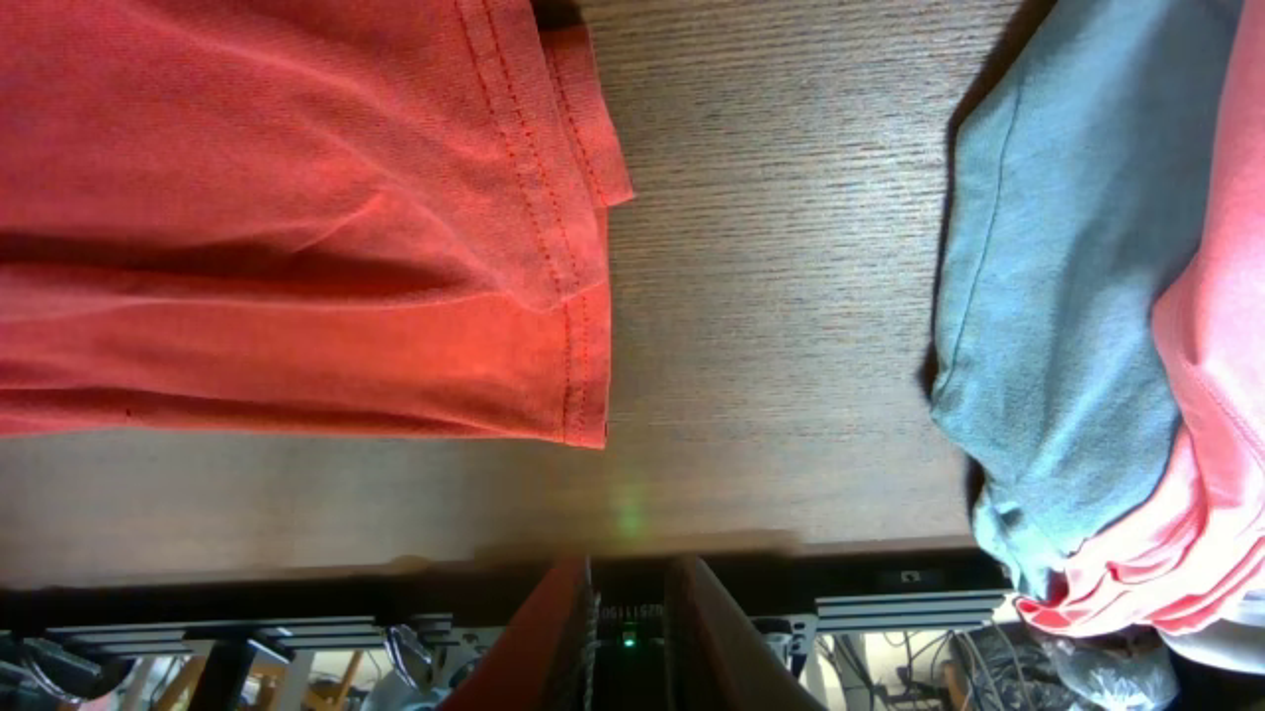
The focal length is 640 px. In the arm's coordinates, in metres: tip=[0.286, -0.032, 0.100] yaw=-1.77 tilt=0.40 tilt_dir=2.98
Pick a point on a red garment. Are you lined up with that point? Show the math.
Red garment: pixel (1167, 569)
Going straight down, the gripper lands at: (623, 203)
Gap right in the image ≈ 0.219 m
Gap up in the image ≈ -0.157 m
Image right, in the arm's axes = (cos(yaw), sin(yaw)) = (cos(-1.77), sin(-1.77)) = (-0.198, -0.980)
Image up, in the arm's axes = (-sin(yaw), cos(yaw)) = (0.980, -0.198)
Move = gap right × image right + gap up × image up = 0.219 × (-0.198, -0.980) + (-0.157) × (0.980, -0.198) = (-0.197, -0.184) m
Target = tip + move = (0.286, -0.032) + (-0.197, -0.184) = (0.089, -0.216) m
Length of the move = √((-0.197)² + (-0.184)²) = 0.270 m
Lined up (within 0.02 m)? 0.270 ≥ 0.02, so no
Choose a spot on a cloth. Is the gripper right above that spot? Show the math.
Cloth: pixel (1082, 158)
Going straight down, the gripper lands at: (623, 203)
Gap right in the image ≈ 0.112 m
Gap up in the image ≈ 0.010 m
Image right, in the arm's axes = (cos(yaw), sin(yaw)) = (cos(-1.77), sin(-1.77)) = (-0.198, -0.980)
Image up, in the arm's axes = (-sin(yaw), cos(yaw)) = (0.980, -0.198)
Move = gap right × image right + gap up × image up = 0.112 × (-0.198, -0.980) + 0.010 × (0.980, -0.198) = (-0.012, -0.112) m
Target = tip + move = (0.286, -0.032) + (-0.012, -0.112) = (0.274, -0.144) m
Length of the move = √((-0.012)² + (-0.112)²) = 0.113 m
Lined up (within 0.02 m)? 0.113 ≥ 0.02, so no
